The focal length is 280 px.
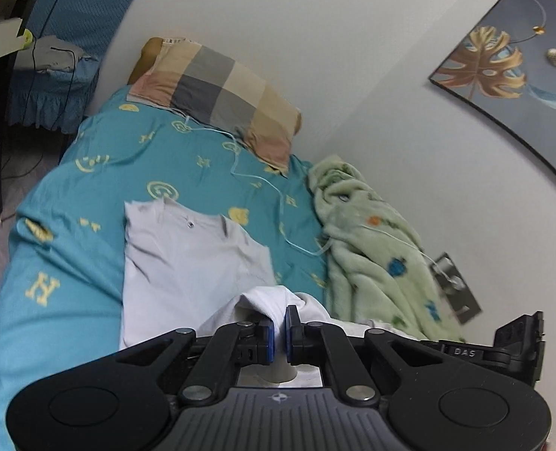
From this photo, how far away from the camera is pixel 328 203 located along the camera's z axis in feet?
3.366

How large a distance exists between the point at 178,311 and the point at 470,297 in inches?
34.88

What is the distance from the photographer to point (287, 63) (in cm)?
122.2

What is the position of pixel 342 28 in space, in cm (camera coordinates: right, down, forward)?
(32.1, -101.3, 113.7)

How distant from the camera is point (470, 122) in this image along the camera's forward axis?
909mm

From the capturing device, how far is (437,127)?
1043mm

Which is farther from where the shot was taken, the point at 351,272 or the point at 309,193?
the point at 309,193

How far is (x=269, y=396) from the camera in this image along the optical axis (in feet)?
0.186

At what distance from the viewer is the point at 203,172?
74.4cm

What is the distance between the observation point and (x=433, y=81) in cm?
108.2

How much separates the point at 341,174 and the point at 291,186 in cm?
21.1

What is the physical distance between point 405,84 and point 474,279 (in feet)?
3.453

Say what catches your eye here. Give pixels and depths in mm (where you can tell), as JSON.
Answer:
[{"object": "teal bed cover", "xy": [71, 194], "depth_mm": 423}, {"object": "green fleece blanket", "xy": [374, 254], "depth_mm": 687}, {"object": "thin white cable", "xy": [262, 179]}, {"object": "white shirt", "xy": [187, 261], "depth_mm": 484}, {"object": "checked pillow", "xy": [217, 93], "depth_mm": 999}]

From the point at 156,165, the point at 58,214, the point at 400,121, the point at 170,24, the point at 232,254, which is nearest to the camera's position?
the point at 58,214

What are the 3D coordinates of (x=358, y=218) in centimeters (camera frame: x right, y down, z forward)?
(24.0, -2.3, 80.8)

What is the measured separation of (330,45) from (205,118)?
2.552ft

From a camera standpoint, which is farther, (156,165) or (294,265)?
(294,265)

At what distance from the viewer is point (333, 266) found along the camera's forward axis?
74.2 cm
